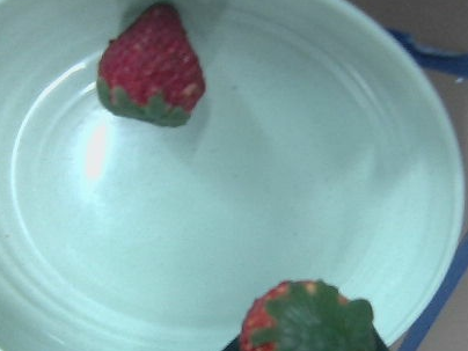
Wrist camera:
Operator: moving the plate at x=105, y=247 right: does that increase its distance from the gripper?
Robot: no
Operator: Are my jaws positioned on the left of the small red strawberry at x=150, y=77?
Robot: no
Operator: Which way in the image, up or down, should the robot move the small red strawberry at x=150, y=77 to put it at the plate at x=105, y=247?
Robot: down
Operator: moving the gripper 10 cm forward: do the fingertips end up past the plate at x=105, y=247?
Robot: yes
